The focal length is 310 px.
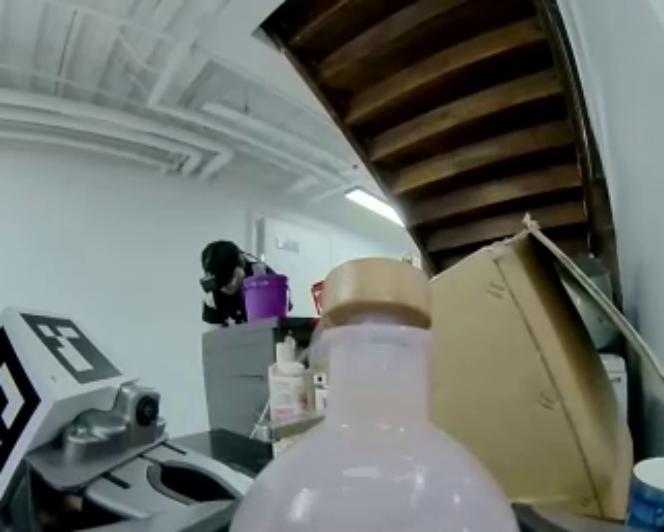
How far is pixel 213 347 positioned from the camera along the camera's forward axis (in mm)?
1063

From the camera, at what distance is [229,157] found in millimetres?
2477

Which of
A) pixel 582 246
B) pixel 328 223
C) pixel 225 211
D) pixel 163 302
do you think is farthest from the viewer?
pixel 328 223

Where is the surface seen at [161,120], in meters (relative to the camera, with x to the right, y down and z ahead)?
(-1.188, -1.054, 2.129)

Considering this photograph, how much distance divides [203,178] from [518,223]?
249.8cm

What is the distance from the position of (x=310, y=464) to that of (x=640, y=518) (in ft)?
0.861

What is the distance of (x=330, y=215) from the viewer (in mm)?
3587

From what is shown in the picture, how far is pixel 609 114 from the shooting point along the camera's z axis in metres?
1.146

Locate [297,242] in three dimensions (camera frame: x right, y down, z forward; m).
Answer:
(-0.341, -0.241, 3.231)

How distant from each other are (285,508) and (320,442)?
0.020 metres

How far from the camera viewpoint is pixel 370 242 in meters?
3.903

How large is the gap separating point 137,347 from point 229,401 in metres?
1.550

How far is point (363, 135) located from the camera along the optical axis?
203.2 cm

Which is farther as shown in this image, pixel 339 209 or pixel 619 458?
pixel 339 209

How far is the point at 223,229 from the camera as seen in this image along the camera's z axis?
275.3 centimetres

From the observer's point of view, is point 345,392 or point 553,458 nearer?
point 345,392

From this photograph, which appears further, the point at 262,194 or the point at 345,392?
the point at 262,194

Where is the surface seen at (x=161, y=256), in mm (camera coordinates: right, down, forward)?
(-1305, -117, 2367)

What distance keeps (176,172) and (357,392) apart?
2926 millimetres

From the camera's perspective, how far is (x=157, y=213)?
241.5cm

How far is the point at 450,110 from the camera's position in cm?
168.3

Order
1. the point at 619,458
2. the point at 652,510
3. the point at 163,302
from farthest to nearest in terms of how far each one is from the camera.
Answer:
the point at 163,302
the point at 619,458
the point at 652,510

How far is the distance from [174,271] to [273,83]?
1493 mm
